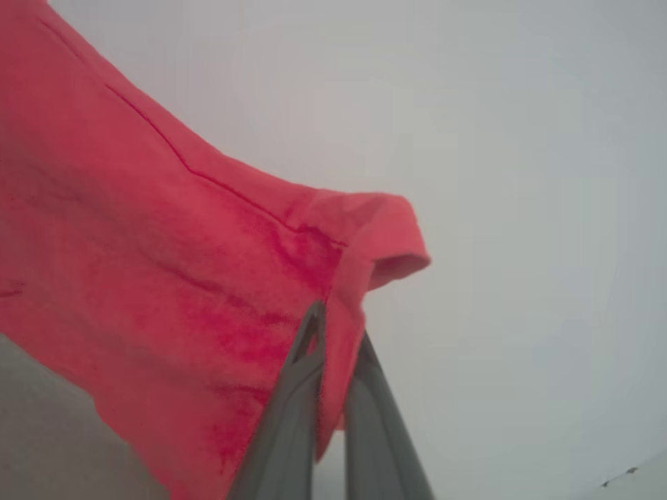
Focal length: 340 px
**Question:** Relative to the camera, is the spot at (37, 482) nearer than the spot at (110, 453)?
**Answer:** yes

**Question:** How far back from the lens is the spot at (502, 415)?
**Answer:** approx. 0.371 m

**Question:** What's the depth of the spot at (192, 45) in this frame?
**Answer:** approx. 0.417 m

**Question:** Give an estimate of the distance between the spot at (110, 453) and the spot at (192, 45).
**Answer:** approx. 0.455 m

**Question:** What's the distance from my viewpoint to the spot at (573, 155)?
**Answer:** approx. 0.393 m

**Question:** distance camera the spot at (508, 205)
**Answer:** approx. 0.410 m

